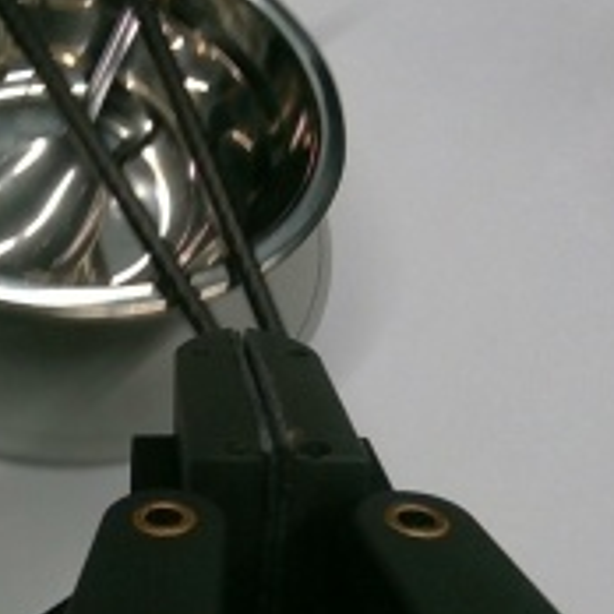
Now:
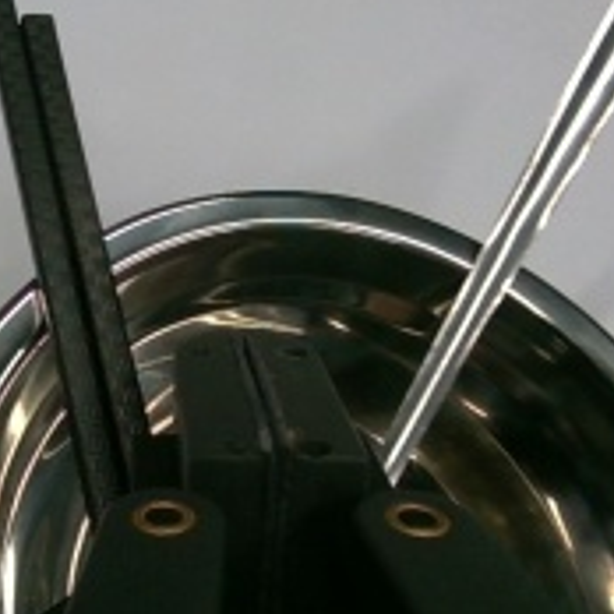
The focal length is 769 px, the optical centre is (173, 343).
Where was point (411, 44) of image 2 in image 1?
out of view
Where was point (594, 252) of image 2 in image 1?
[319, 10]
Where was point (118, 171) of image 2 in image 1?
out of view
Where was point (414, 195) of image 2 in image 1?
out of view
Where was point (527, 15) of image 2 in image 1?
out of view
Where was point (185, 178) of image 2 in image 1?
out of view
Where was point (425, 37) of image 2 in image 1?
out of view
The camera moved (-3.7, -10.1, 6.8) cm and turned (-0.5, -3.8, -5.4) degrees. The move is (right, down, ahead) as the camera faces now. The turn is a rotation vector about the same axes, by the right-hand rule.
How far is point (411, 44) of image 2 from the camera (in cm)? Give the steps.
Same point in image 1: out of view, so can't triangulate
Depth by eye ~ 25.8 cm
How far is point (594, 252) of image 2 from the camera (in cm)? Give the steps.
Same point in image 1: (319, 10)
Lens distortion: small
Corrected for the turn = (319, 10) rotated by (0.5, 3.8, 5.4) degrees = (405, 14)
Shift in y = 14 - 252 = -238 px
Pixels from centre = 14 - 343 = -329 px
Depth = (focal length * move down - pixels from centre * move ahead) / shift = (769 * (-10.1) - (-329) * 6.8) / (-238) = (-7766.9 - (-2237.2)) / (-238) = -5529.7 / (-238) = 23.2 cm
